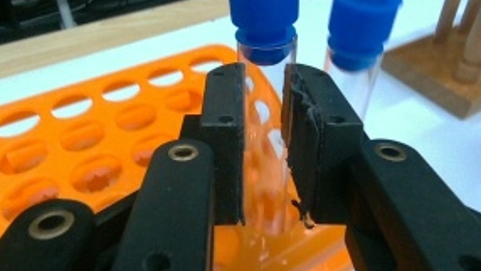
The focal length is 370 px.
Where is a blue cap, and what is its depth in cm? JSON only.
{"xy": [365, 4], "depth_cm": 8.5}
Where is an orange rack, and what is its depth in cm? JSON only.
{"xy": [66, 143], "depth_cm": 14.6}
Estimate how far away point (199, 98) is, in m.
0.17
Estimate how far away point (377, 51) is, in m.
0.09
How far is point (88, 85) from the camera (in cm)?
17.5
